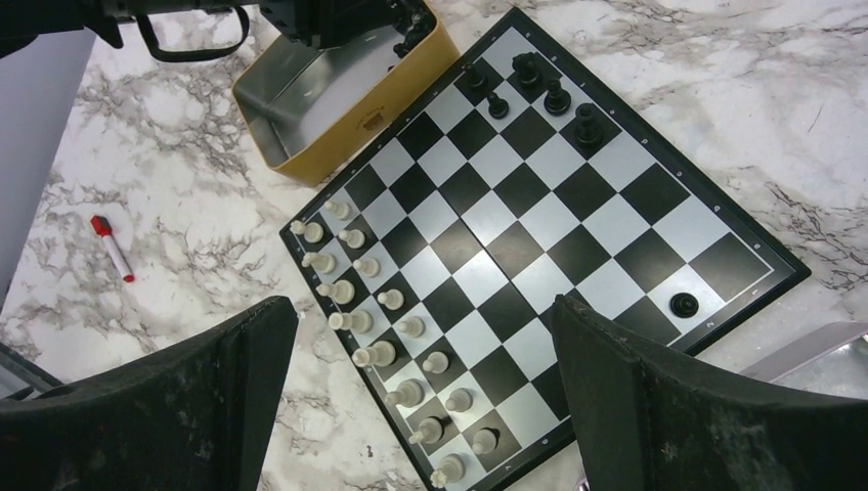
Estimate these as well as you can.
<question>Which side of the fingers is the board near (511, 217) on, and how far over? Round it.</question>
<answer>Something like 6 cm to the right.</answer>
